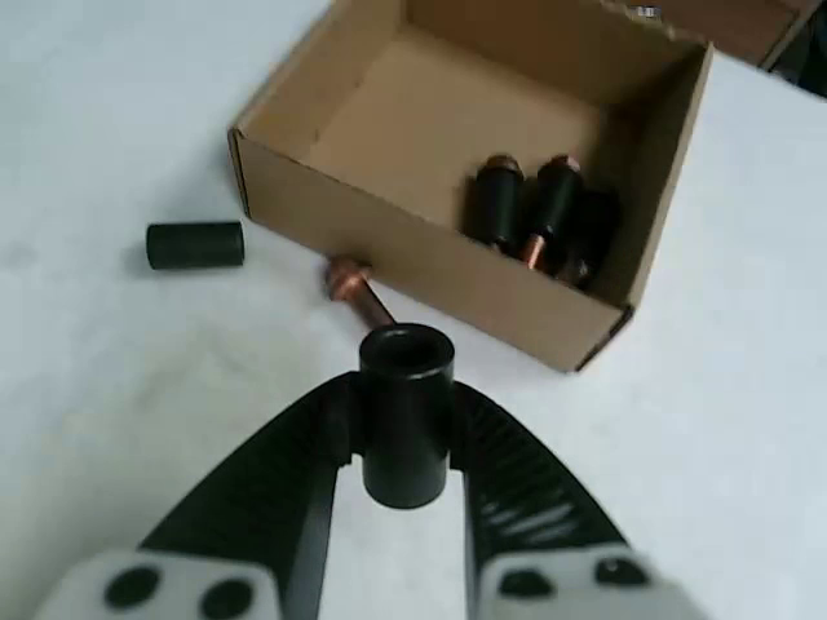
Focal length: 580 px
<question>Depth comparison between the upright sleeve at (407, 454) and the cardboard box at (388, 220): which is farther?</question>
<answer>the cardboard box</answer>
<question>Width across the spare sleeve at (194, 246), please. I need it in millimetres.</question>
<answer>18mm</answer>
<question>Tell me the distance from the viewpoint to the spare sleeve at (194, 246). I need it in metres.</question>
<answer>0.226m</answer>
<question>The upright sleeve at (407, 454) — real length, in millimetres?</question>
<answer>44mm</answer>
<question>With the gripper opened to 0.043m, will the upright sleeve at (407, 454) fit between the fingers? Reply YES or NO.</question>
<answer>YES</answer>
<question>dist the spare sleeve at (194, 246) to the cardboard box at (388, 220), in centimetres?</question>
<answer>7.8cm</answer>
